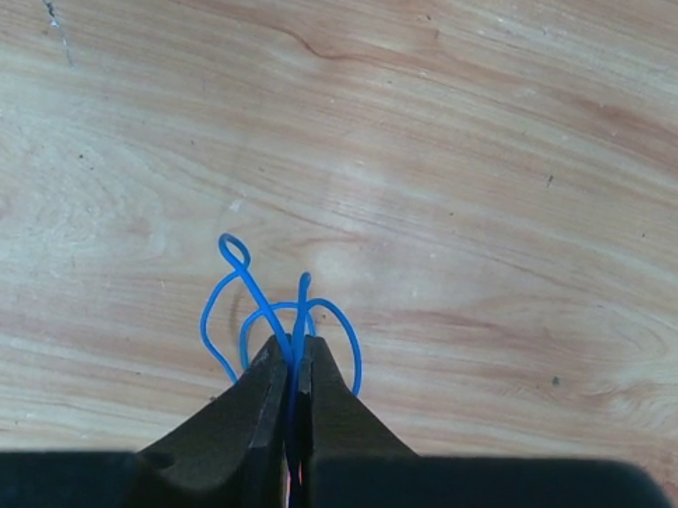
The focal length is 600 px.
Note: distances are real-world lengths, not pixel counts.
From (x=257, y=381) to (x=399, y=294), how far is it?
13.2 cm

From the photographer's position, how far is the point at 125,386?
22.7cm

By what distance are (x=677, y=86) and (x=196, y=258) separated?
193 millimetres

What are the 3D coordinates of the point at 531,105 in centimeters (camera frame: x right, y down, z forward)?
(7.2, -5.5, 22.8)

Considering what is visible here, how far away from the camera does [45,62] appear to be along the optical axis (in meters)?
0.206

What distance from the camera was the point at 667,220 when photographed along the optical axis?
9.50 inches

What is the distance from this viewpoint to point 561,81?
0.228 m

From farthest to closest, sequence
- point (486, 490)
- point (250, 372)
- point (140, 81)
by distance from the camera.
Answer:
1. point (140, 81)
2. point (250, 372)
3. point (486, 490)

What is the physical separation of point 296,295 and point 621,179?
0.134m

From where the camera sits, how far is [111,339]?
0.734 ft

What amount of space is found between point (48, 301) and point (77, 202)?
0.039 m

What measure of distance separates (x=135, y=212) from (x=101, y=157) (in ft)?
0.073

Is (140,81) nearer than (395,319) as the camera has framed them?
Yes

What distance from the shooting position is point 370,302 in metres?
0.233

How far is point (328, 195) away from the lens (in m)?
0.225

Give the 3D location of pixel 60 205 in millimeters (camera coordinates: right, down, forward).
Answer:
(-100, -18, 214)

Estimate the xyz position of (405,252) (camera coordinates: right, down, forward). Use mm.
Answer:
(25, 0, 231)

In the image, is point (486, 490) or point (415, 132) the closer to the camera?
point (486, 490)

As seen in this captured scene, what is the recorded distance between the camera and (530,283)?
0.784ft

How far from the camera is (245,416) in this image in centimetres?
9.1

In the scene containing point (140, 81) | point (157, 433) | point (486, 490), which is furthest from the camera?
point (157, 433)

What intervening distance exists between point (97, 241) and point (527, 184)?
162 mm
